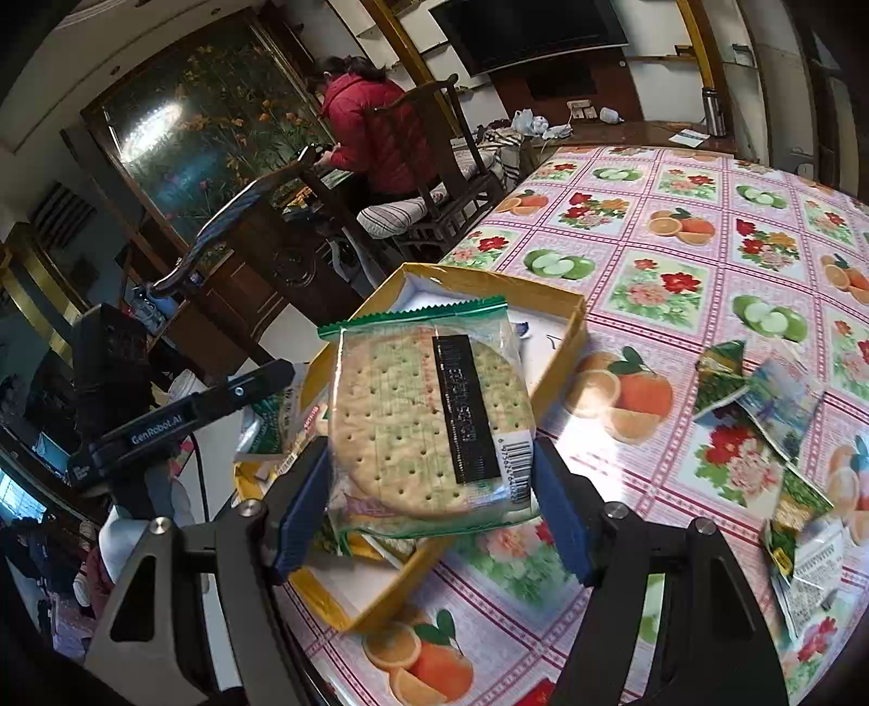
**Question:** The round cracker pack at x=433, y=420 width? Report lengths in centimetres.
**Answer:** 6.8 cm

